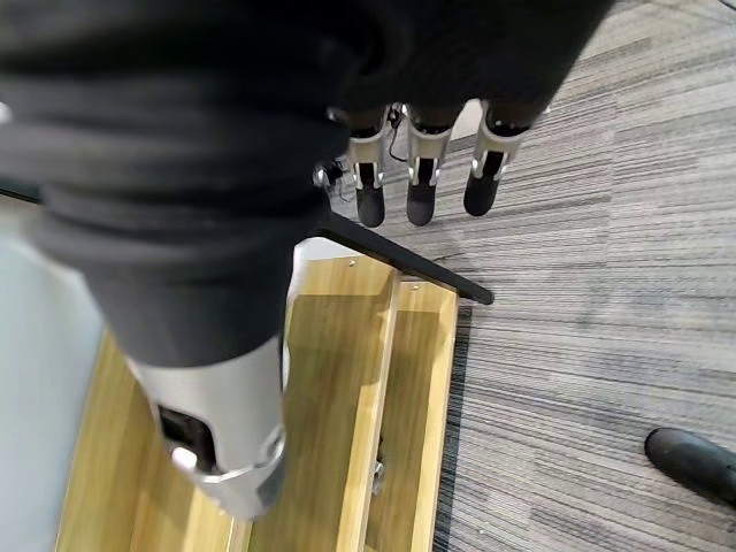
Let me know how far beyond the spot at (234, 529) the spot at (545, 446) sits along the viewing direction. Tell me briefly.
=> Looks like 246 mm.
Estimate depth: the spot at (492, 234). Tell me briefly.
=> 682 mm from the camera.
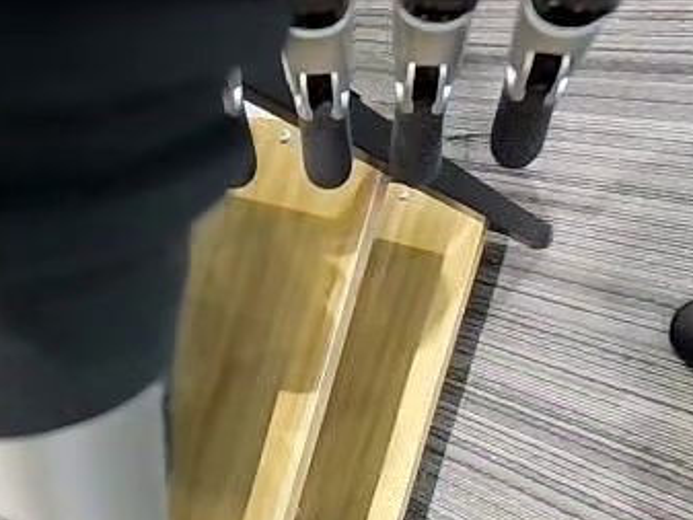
Let me know how far beyond the spot at (105, 490) the spot at (451, 220) sits along the viewing direction. Tell me briefly.
=> Looks like 522 mm.
Estimate depth: the spot at (525, 403). Tell me briefly.
=> 613 mm from the camera.
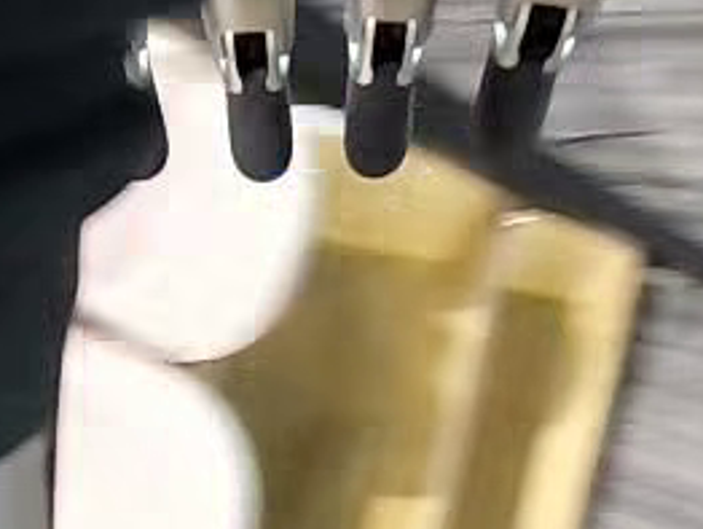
Let me know how far beyond the spot at (119, 165) the spot at (696, 307) sits along the viewing direction. Tell me briefly.
=> Looks like 560 mm.
Estimate depth: the spot at (304, 189). Tell me briefly.
=> 245 mm from the camera.
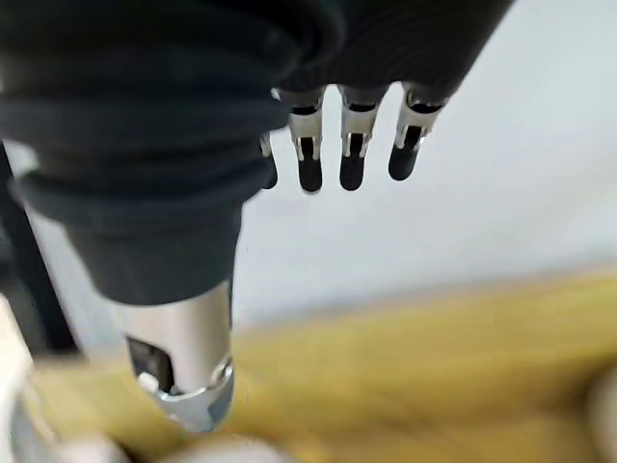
Let me know how far beyond the spot at (198, 387) the spot at (73, 391) sits along the viewing direction. Tell me briefly.
=> Looks like 76 mm.
Estimate depth: the spot at (119, 424). Tell me briefly.
=> 148 mm from the camera.
